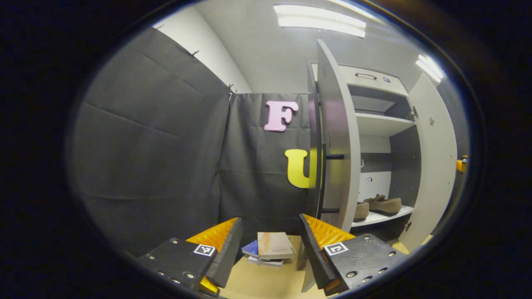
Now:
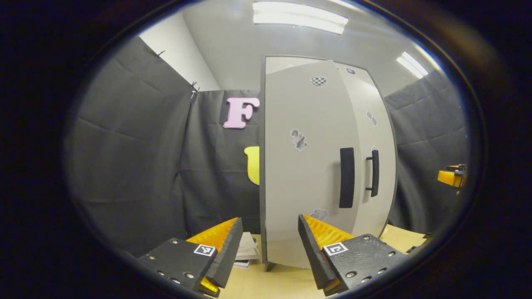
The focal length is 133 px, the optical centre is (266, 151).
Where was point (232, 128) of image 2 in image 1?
[272, 131]
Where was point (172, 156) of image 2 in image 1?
[212, 155]
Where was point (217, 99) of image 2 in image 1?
[256, 101]
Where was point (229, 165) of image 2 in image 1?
[269, 167]
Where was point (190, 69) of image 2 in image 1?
[224, 72]
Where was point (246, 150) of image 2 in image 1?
[286, 152]
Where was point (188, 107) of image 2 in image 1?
[227, 108]
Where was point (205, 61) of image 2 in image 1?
[236, 64]
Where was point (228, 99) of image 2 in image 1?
[268, 102]
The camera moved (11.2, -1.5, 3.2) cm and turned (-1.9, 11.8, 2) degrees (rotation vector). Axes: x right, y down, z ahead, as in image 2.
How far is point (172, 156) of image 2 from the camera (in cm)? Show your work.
In image 1: (212, 155)
Lens distortion: too large to triangulate
Estimated depth ≈ 84.8 cm
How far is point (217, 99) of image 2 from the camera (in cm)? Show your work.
In image 1: (256, 101)
Lens distortion: too large to triangulate
Estimated depth ≈ 116.5 cm
